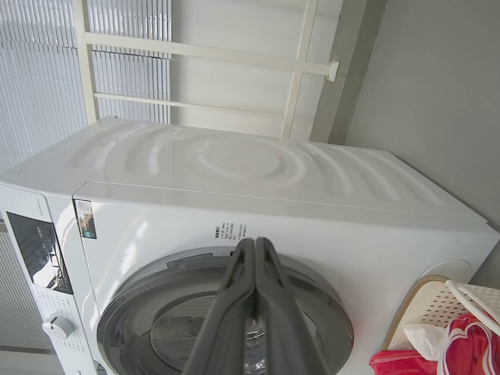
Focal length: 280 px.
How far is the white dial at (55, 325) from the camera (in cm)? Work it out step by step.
True span ≈ 5.3 cm
Endpoints: (47, 318), (67, 336)
Span in pixels = sqrt((67 - 47)^2 + (336 - 318)^2) = 27 px
Distance from the camera = focal length * true span / span in pixels = 280 * 5.3 / 27 = 55.0 cm
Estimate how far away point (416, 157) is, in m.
0.729
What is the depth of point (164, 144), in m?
0.640
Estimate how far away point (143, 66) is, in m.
1.178
